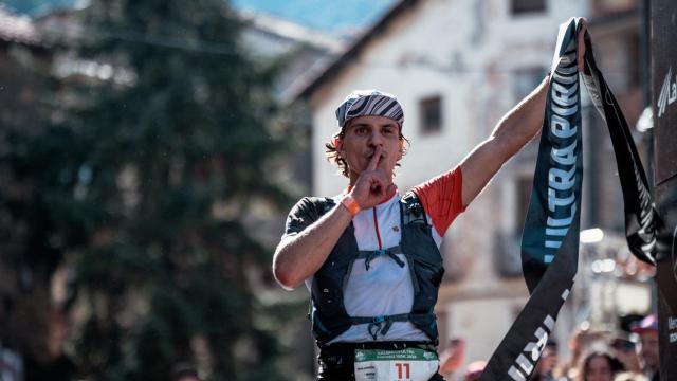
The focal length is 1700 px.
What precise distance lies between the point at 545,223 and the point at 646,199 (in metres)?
0.58

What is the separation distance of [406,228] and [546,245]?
499 millimetres

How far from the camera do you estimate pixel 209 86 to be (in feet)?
116

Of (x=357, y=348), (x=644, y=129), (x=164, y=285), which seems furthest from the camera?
(x=164, y=285)

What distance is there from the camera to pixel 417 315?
5918mm

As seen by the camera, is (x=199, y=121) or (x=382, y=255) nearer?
(x=382, y=255)

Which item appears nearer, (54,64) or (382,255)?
(382,255)

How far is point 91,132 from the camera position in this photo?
35.4 metres

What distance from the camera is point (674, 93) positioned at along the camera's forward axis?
5.98m

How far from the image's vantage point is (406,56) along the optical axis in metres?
46.0

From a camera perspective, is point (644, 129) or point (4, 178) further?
point (4, 178)

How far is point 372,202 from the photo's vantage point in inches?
232

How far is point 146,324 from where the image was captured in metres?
32.8

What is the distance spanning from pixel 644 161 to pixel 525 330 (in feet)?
27.7

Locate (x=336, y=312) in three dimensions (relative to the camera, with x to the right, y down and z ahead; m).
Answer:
(-0.01, 0.43, 5.93)

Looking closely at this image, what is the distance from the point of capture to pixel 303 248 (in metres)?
5.79

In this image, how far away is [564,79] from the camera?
253 inches

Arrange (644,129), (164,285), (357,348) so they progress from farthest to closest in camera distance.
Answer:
1. (164,285)
2. (644,129)
3. (357,348)

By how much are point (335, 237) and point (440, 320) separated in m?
39.2

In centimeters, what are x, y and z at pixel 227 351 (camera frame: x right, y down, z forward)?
(-222, 324, 3406)

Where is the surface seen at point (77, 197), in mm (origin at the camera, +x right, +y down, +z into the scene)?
(-5475, 144, 35625)

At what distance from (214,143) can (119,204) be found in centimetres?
235

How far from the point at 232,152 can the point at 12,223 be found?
221 inches
